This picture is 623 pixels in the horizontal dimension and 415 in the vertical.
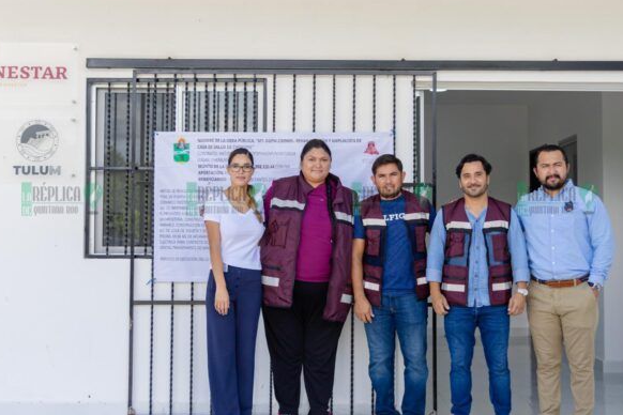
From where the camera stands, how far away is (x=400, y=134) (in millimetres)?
4984

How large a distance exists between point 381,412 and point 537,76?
2212 millimetres

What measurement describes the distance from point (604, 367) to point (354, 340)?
9.67ft

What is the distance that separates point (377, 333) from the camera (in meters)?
4.38

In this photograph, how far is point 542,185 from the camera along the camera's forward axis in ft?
14.0

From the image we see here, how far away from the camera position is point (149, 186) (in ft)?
16.2

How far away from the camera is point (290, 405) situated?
4429 millimetres

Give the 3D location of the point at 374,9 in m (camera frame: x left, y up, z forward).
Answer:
(-0.38, 1.21, 5.00)

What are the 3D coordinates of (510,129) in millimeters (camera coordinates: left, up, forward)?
(-2341, 915, 9686)

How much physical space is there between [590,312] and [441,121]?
562 centimetres

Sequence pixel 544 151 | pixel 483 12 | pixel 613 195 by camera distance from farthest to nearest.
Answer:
1. pixel 613 195
2. pixel 483 12
3. pixel 544 151

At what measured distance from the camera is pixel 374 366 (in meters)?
4.40

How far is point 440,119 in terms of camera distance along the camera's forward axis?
31.3 ft

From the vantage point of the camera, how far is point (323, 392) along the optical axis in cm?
447

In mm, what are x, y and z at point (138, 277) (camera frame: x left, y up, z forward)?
(1042, -422, 4962)

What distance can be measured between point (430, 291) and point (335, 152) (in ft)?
3.45

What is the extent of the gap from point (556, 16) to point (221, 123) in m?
2.15

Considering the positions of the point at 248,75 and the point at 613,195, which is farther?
the point at 613,195

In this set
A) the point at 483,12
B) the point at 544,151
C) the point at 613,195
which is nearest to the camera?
the point at 544,151

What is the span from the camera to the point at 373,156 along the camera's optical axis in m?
4.84

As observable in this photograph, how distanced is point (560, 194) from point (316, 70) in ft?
5.33

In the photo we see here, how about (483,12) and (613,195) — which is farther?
(613,195)
